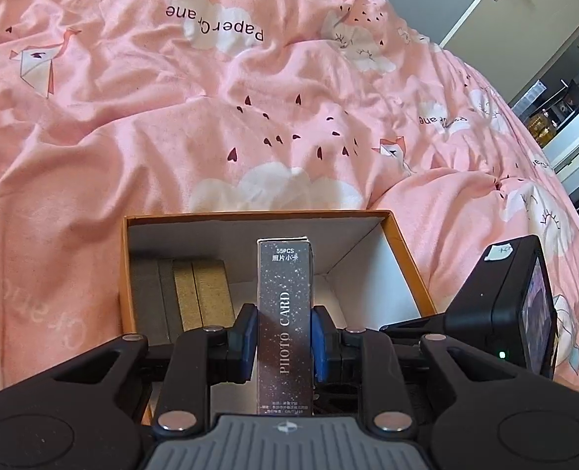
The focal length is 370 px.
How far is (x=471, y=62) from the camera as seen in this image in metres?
1.93

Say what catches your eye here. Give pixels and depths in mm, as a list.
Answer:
- open orange box (403, 251): 299 mm
- pink bedspread (136, 119): 338 mm

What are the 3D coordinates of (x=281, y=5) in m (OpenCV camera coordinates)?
(-0.014, -0.424, 0.587)

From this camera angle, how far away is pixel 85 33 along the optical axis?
390 millimetres

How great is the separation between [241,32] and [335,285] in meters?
0.42

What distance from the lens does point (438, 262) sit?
396 millimetres

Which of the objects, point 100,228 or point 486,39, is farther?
point 486,39

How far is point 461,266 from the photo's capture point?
38.4cm

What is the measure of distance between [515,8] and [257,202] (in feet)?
7.38

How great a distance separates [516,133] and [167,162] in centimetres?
108.4

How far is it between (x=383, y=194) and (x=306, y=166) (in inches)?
5.04

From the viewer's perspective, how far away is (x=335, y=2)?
26.89 inches

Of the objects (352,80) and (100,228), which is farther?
(352,80)

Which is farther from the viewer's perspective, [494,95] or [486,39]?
[486,39]

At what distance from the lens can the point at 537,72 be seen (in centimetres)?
195.5

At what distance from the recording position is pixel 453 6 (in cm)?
169.6

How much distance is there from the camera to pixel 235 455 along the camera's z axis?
0.169 ft

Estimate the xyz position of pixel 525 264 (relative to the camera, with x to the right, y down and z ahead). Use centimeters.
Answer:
(11.4, 1.5, 15.2)
